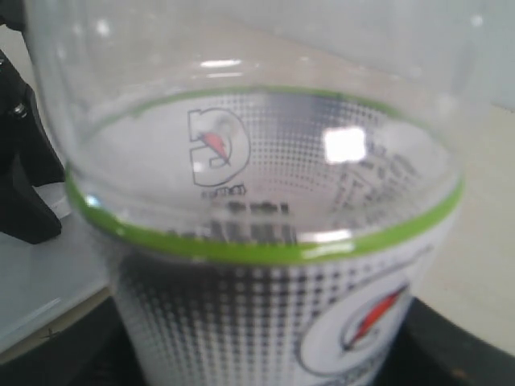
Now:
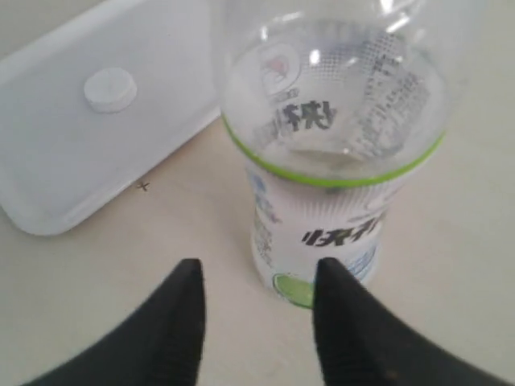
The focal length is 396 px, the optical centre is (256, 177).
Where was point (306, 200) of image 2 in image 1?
moved
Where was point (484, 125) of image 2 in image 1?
[487, 279]
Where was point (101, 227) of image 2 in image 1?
out of view
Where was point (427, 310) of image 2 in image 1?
out of view
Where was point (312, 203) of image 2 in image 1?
moved
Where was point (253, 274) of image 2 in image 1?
out of view
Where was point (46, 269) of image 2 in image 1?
out of view
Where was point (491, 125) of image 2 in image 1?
[496, 279]
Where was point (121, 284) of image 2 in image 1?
out of view
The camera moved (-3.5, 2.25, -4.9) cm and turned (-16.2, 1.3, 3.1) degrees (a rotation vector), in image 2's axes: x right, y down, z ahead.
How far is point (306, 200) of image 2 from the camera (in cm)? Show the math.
Same point in image 1: it moved, so can't triangulate
Depth by eye ≈ 12.4 cm
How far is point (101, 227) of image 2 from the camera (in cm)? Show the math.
Same point in image 1: out of view, so can't triangulate
Depth by eye ≈ 27.6 cm
